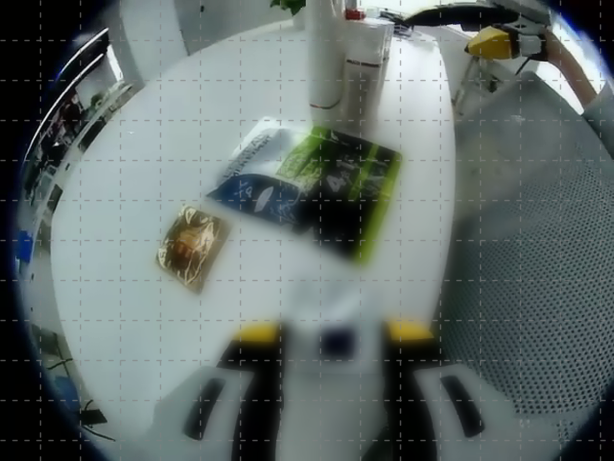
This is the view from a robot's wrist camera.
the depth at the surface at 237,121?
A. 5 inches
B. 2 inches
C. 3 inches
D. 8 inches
D
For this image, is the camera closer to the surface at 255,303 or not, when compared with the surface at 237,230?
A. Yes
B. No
A
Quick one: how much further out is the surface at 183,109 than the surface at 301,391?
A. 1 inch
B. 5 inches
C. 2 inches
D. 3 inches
B
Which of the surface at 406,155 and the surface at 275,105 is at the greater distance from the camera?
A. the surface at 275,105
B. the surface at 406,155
A
